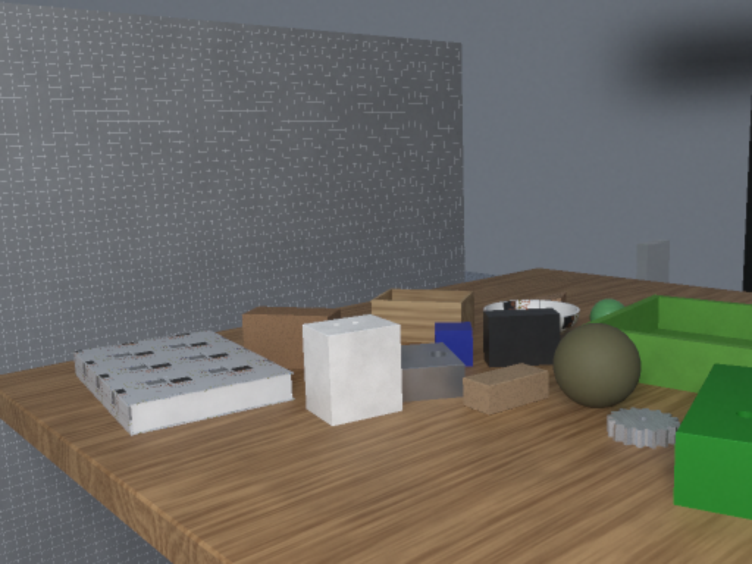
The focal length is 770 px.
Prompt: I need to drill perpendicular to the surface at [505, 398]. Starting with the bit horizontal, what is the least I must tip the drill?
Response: approximately 0°

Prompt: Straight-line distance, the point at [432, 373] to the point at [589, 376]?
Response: approximately 0.13 metres

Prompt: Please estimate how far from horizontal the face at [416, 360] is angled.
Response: approximately 1°

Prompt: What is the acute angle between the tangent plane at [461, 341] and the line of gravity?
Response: approximately 0°

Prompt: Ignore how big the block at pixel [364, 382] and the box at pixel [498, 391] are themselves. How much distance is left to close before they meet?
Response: approximately 0.05 metres

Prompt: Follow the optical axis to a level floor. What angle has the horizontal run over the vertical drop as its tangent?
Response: approximately 80°

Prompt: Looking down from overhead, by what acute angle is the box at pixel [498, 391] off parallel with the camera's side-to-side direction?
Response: approximately 34°

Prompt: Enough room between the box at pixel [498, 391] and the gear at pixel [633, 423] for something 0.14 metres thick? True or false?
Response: false

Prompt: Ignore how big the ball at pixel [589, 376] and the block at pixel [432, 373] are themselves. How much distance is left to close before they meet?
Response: approximately 0.07 metres

